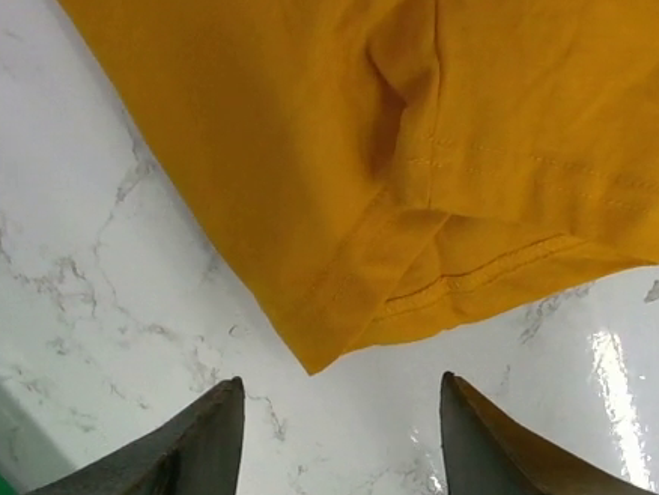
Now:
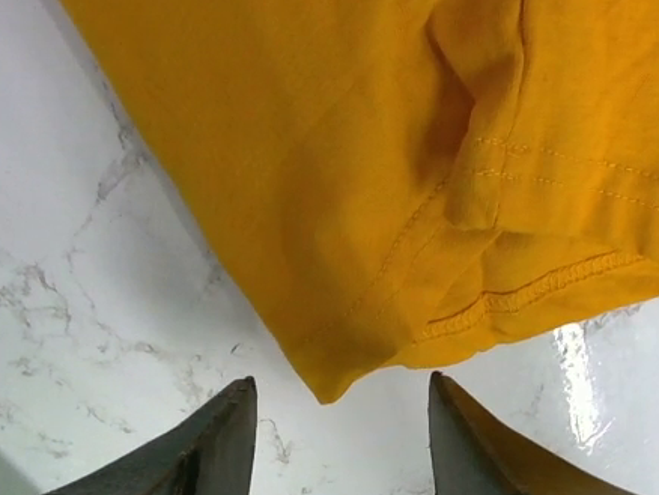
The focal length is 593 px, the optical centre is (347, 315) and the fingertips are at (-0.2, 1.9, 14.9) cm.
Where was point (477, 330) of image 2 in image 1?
[438, 309]
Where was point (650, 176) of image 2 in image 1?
[572, 167]
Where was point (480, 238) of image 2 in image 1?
[430, 224]
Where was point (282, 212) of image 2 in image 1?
[260, 204]
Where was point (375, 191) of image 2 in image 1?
[333, 182]
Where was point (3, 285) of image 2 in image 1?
[44, 274]
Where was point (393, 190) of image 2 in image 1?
[349, 181]
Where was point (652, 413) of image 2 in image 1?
[620, 394]
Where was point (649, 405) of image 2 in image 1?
[615, 386]
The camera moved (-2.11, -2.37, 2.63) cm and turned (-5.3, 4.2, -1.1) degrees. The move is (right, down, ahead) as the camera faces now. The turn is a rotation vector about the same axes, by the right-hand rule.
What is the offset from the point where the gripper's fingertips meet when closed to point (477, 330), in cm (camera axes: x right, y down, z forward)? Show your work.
Match in image 1: (438, 309)
Lens distortion: small
With the camera's turn undone = (438, 309) rotated by (5.3, -4.2, 1.1) degrees = (395, 256)
Parallax in x = 395 − 477 = -82 px
Pixels from centre = 395 − 347 = 48 px
Depth = (focal length × move right − pixels from centre × move ahead) ÷ parallax = (593 × (-2.11) − 48 × 2.63) ÷ (-82) = (-1251.23 − 126.24) ÷ (-82) = -1377.47 ÷ (-82) = 16.8 cm
Right of the camera = (x − centre x) × depth ÷ focal length = (477 − 347) × 16.8 ÷ 593 = 3.7 cm
Down from the camera = (y − centre y) × depth ÷ focal length = (330 − 315) × 16.8 ÷ 593 = 0.4 cm
From the fingertips = (right, down, depth) − fingertips = (3.7, 0.4, 16.8) − (-0.2, 1.9, 14.9) = (3.9, -1.5, 1.9) cm
Between the fingers? no
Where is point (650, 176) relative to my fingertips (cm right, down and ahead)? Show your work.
Match in image 1: (572, 167)
Lens distortion: small
With the camera's turn undone = (572, 167) rotated by (5.3, -4.2, 1.1) degrees = (532, 116)
Parallax in x = 532 − 650 = -118 px
Pixels from centre = 532 − 347 = 185 px
Depth = (focal length × move right − pixels from centre × move ahead) ÷ parallax = (593 × (-2.11) − 185 × 2.63) ÷ (-118) = (-1251.23 − 486.55) ÷ (-118) = -1737.78 ÷ (-118) = 14.7 cm
Right of the camera = (x − centre x) × depth ÷ focal length = (650 − 347) × 14.7 ÷ 593 = 7.5 cm
Down from the camera = (y − centre y) × depth ÷ focal length = (176 − 315) × 14.7 ÷ 593 = -3.4 cm
From the fingertips = (right, down, depth) − fingertips = (7.5, -3.4, 14.7) − (-0.2, 1.9, 14.9) = (7.7, -5.3, -0.2) cm
Between the fingers? no
